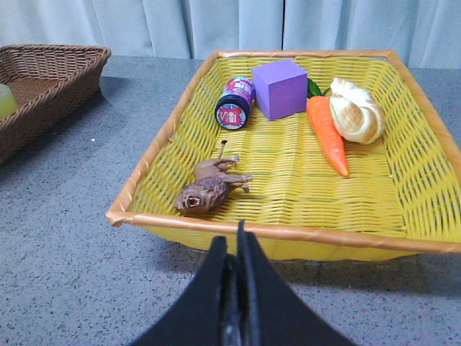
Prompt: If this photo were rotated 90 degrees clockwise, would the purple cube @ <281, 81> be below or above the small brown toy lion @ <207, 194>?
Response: below

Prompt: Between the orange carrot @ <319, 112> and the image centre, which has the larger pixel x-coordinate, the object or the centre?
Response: the object

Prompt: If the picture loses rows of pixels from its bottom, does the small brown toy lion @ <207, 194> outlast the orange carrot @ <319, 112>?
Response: no

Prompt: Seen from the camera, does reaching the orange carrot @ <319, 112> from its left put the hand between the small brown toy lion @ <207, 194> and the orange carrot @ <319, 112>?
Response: yes

